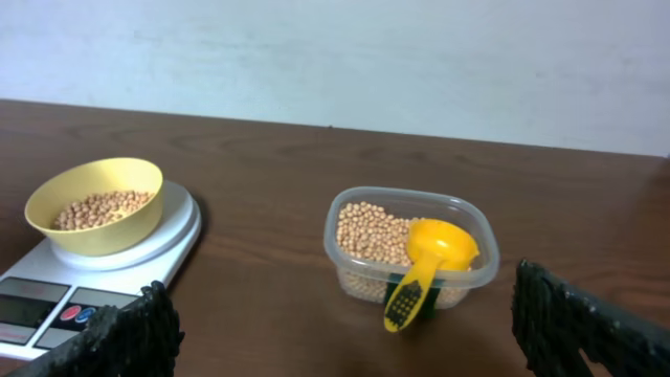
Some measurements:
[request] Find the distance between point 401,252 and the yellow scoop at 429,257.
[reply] 5.1 centimeters
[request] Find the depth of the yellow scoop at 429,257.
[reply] 29.4 centimeters
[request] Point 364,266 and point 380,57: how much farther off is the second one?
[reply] 28.7 centimeters
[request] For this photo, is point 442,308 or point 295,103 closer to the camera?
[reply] point 442,308
